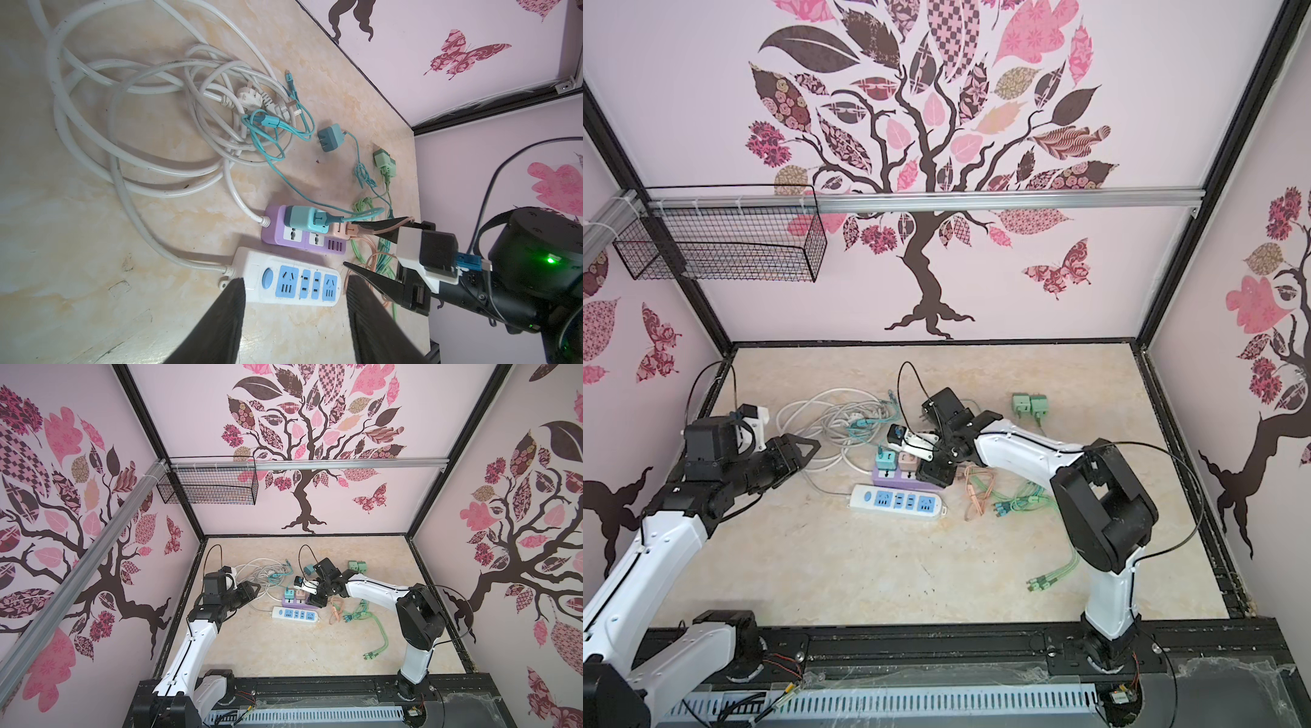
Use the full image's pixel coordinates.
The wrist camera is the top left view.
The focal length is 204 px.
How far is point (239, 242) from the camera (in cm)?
25.6
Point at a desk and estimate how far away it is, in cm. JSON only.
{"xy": [94, 252], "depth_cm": 16.9}
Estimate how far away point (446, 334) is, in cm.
67.1
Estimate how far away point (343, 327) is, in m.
0.369
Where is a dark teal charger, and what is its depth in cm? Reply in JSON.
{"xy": [329, 139], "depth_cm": 38.2}
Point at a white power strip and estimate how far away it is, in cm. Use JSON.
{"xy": [249, 261], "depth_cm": 22.9}
